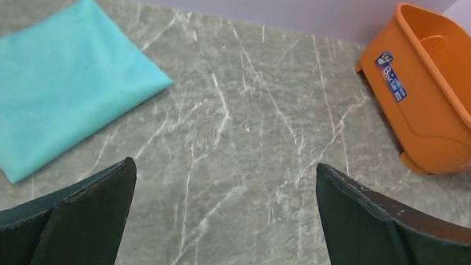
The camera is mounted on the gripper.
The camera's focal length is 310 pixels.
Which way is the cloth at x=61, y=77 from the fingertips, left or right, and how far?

left 23.8cm

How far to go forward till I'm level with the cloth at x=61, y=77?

24.3cm

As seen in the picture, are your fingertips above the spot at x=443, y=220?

yes

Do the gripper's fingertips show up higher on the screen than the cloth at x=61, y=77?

no

